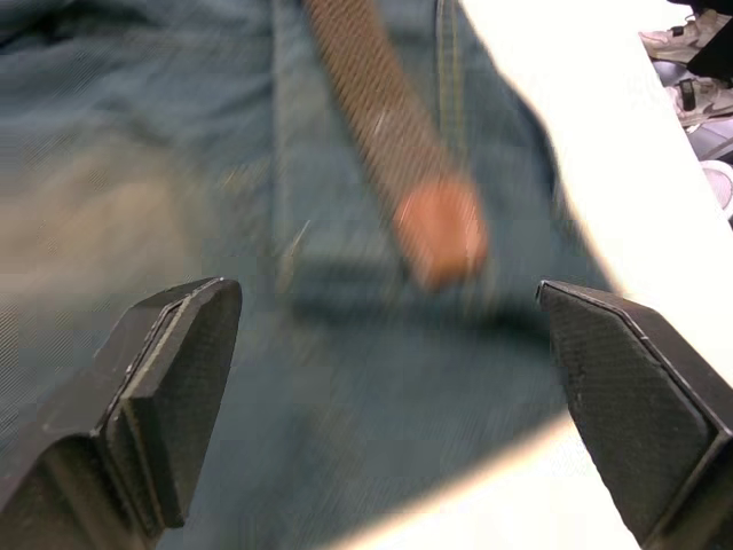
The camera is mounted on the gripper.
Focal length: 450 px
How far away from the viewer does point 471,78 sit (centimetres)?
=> Approximately 22.4 centimetres.
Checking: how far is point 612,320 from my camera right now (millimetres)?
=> 74 millimetres, roughly.
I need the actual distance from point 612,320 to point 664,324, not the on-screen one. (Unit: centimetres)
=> It comes to 0.8 centimetres.
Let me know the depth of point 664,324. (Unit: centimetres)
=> Maybe 7.1 centimetres.
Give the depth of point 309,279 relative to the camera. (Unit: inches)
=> Close to 6.8 inches.
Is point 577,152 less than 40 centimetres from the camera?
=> yes
